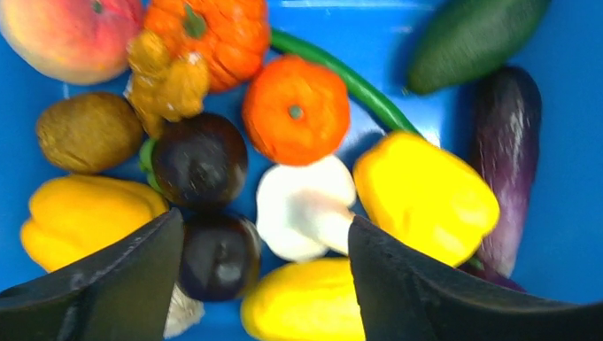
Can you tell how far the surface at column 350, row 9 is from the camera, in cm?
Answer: Approximately 27.8 centimeters.
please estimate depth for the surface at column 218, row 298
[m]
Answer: Looks like 0.238 meters.
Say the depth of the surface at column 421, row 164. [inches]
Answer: Roughly 9.5 inches.
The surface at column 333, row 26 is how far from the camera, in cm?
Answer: That's 27.8 centimeters.
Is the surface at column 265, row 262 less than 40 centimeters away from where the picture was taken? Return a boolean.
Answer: true
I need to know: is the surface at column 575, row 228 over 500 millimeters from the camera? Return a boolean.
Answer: false
